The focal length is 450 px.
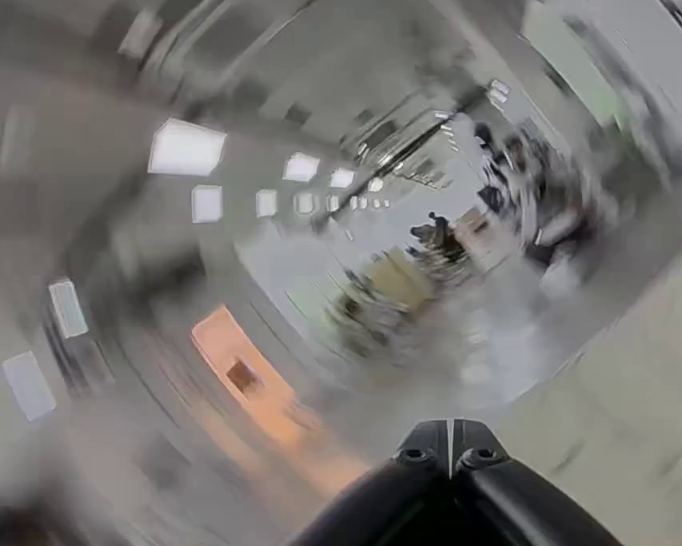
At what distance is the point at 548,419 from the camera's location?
39.70 inches

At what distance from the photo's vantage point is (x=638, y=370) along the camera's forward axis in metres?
0.85

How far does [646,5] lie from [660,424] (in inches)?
112.56

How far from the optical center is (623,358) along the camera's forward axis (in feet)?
3.14

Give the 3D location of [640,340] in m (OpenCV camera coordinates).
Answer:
(0.733, 0.187, 0.957)

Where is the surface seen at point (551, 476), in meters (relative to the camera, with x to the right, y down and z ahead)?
(0.400, 0.426, 0.797)

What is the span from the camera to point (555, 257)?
4008 millimetres

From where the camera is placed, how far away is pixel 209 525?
2.54 metres

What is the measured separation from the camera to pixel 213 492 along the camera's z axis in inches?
108.87

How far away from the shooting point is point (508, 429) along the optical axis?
1.13 meters

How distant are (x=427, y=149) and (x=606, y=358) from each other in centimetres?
526.9

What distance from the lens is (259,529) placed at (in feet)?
9.16

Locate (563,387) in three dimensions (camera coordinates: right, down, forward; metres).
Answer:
(0.574, 0.319, 1.087)

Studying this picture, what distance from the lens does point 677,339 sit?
0.82 m
